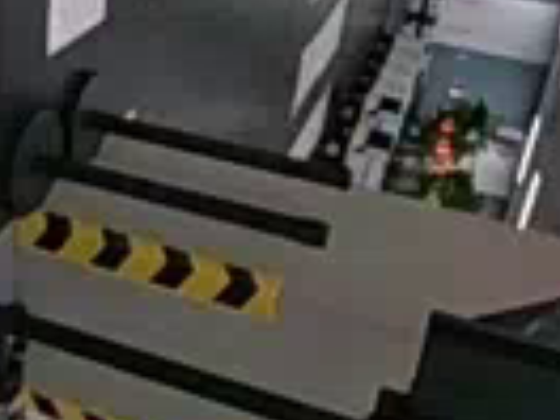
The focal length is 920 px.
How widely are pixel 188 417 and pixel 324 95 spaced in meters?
6.487

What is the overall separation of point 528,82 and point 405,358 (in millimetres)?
13394

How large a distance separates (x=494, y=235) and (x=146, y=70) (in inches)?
55.01

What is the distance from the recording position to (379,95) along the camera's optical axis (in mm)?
11057

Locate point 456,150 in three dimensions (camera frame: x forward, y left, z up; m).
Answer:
(11.453, -2.050, 0.731)

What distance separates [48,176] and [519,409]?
1.549 m

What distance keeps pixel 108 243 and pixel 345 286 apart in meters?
0.699

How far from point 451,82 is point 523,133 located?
54.31 inches

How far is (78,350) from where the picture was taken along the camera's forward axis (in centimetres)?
181.6

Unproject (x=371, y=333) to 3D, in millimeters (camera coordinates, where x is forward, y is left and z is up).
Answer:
(2631, -238, -334)

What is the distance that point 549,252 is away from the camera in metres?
3.100

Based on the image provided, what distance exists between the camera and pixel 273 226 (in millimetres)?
2475

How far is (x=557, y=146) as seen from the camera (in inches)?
461.17

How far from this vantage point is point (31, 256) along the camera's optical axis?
278.4 cm

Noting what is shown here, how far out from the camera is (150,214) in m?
2.810

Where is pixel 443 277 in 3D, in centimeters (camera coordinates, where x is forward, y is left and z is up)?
(288.3, -47.2, -19.8)

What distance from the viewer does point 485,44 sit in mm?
15272

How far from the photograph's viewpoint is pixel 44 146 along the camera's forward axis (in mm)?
2635
